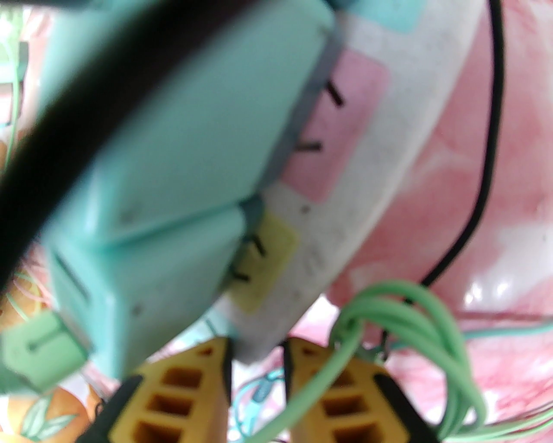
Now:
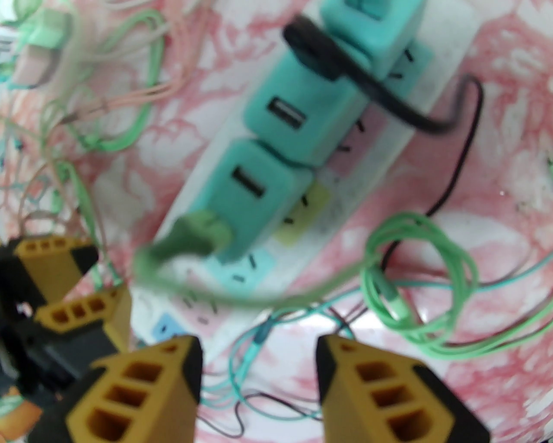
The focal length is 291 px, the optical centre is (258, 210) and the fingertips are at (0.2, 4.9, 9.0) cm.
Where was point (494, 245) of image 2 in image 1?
out of view
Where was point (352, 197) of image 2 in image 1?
[339, 239]
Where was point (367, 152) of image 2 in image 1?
[357, 146]
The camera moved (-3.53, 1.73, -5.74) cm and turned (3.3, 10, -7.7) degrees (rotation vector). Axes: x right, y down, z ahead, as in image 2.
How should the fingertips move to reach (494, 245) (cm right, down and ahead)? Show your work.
In image 1: out of view, so can't triangulate
Estimated depth ≈ 11.9 cm
Right of the camera ≈ 13.4 cm
Down from the camera ≈ 2.0 cm
Offset = (right, down, depth) - fingertips = (13.4, 2.0, 11.9) - (0.2, 4.9, 9.0) = (13.2, -2.9, 2.9) cm
Would closing now pinch that exact spot? no
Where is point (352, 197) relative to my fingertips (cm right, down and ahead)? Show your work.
In image 1: (339, 239)
Lens distortion: small
Corrected for the turn = (339, 239) rotated by (-3.3, -10, 7.7) degrees = (281, 262)
Parallax in x = 281 - 352 = -71 px
Pixels from centre = 281 - 258 = 23 px
Depth = (focal length * move right - pixels from centre * move ahead) / parallax = (291 * (-3.53) - 23 * (-5.74)) / (-71) = (-1027.23 - (-132.02)) / (-71) = -895.21 / (-71) = 12.6 cm
Right of the camera = (x - centre x) * depth / focal length = (352 - 258) * 12.6 / 291 = 4.1 cm
Down from the camera = (y - centre y) * depth / focal length = (197 - 210) * 12.6 / 291 = -0.6 cm
Offset = (right, down, depth) - fingertips = (4.1, -0.6, 12.6) - (0.2, 4.9, 9.0) = (3.9, -5.5, 3.6) cm
Would closing now pinch that exact spot? no
